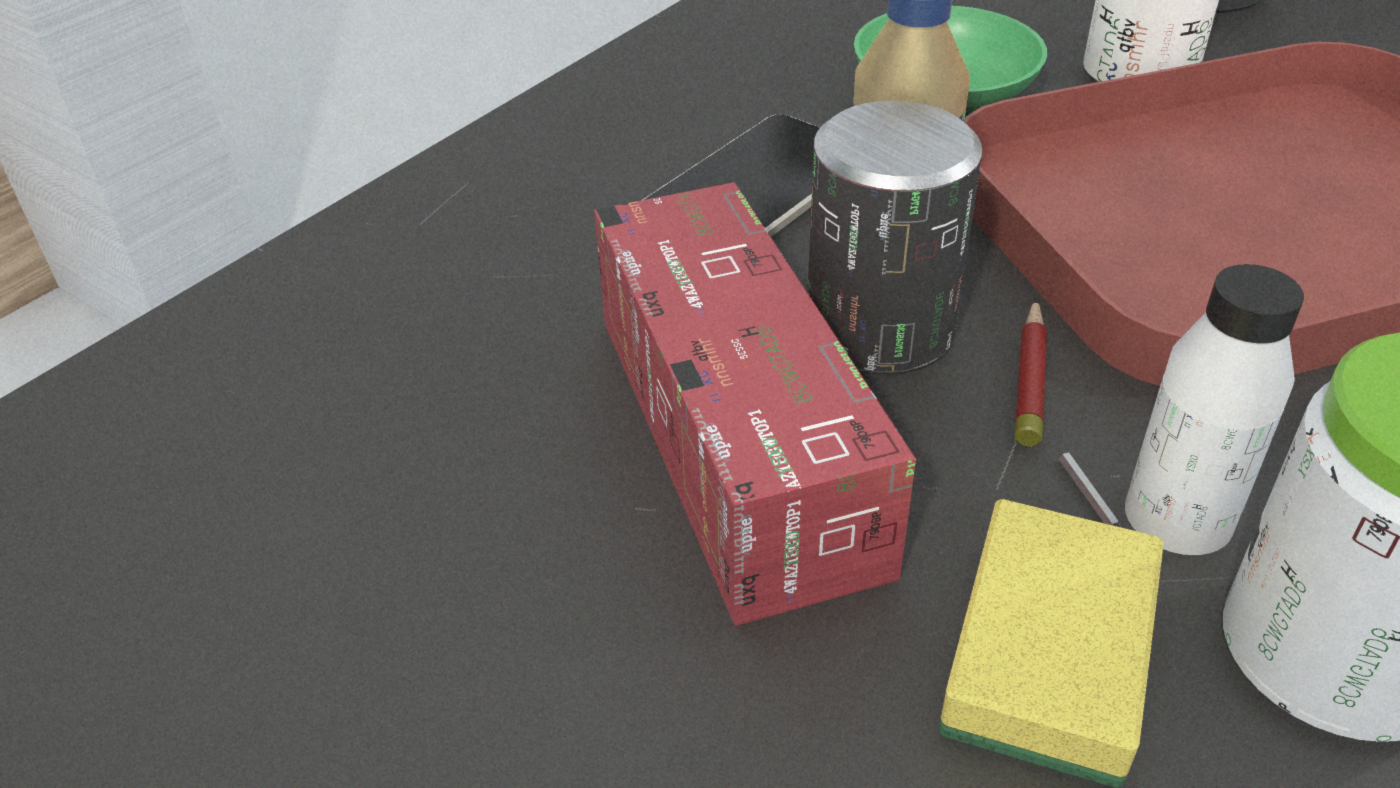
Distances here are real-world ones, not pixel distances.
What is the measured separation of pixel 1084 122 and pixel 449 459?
449mm

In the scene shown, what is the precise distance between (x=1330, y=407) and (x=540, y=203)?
1.471 ft

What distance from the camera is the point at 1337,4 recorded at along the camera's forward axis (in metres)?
0.874

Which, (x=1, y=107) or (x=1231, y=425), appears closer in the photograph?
(x=1231, y=425)

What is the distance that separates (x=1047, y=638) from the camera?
434 mm

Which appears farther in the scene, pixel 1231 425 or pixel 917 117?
pixel 917 117

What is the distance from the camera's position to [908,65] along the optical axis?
1.878 ft

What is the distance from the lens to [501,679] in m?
0.459

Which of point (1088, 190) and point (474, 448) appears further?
point (1088, 190)

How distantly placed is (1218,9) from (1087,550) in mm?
564

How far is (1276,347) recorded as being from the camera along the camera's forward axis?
434 millimetres

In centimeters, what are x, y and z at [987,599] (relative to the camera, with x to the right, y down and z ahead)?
(10.6, 7.6, 44.8)

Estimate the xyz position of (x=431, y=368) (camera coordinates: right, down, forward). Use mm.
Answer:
(-132, -13, 595)

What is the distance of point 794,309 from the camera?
1.670 feet

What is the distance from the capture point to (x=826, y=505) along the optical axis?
444 mm

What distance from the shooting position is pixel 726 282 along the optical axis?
524 mm

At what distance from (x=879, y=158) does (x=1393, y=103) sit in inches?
17.22

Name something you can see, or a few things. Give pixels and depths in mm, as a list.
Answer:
- sponge (1056, 643): 432 mm
- tray (1204, 196): 687 mm
